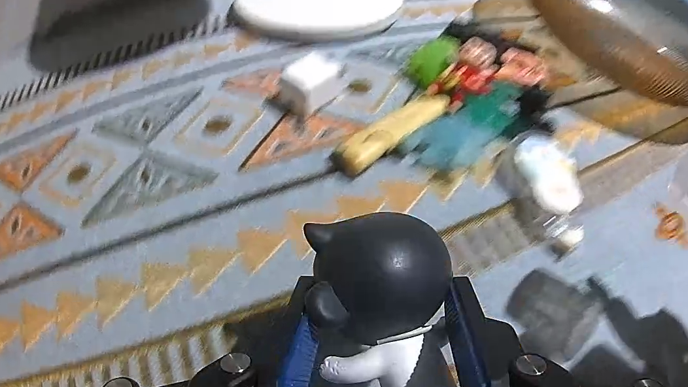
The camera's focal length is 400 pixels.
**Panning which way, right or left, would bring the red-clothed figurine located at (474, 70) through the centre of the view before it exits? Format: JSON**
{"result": "right"}

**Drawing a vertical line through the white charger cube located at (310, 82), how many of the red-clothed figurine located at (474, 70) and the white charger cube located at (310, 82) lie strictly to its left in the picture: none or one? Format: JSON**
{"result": "none"}

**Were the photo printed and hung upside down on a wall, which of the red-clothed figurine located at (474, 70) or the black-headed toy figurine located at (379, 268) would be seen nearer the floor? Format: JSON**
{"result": "the red-clothed figurine"}

